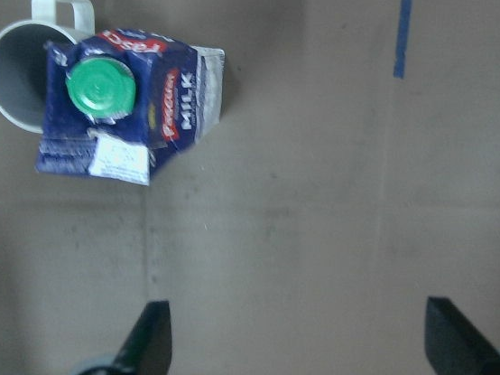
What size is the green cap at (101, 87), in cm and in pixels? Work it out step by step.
True span ≈ 3.1 cm
Opposite edges: (68, 87), (134, 87)
Span in the image = 134 − 68 = 66 px
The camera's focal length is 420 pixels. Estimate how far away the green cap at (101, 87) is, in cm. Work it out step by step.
Depth = focal length × true span ÷ span in the image = 420 × 3.1 ÷ 66 = 19.7 cm
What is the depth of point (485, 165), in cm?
41.9
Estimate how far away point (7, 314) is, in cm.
46.9
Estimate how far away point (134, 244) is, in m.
0.445
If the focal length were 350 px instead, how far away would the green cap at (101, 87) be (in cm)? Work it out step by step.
Depth = focal length × true span ÷ span in the image = 350 × 3.1 ÷ 66 = 16.4 cm
